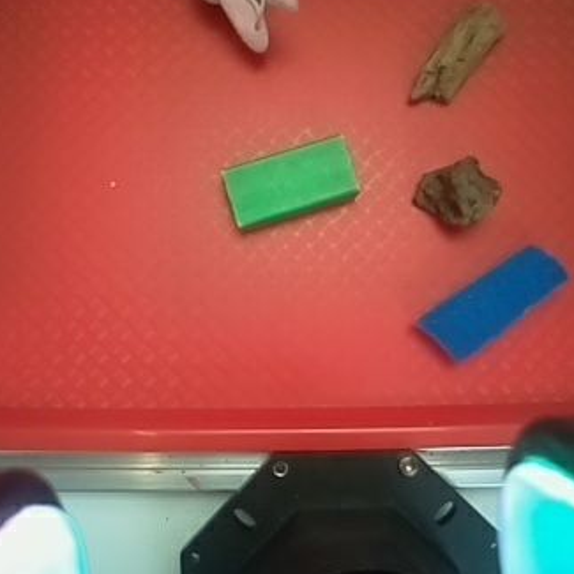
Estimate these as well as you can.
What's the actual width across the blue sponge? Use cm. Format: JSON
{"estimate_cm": 2.9}
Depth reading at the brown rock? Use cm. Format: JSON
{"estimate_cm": 27.5}
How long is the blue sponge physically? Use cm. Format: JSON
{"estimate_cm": 7.7}
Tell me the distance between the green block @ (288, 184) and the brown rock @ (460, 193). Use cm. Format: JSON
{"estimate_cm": 8.3}
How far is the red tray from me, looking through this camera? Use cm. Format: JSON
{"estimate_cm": 29.1}
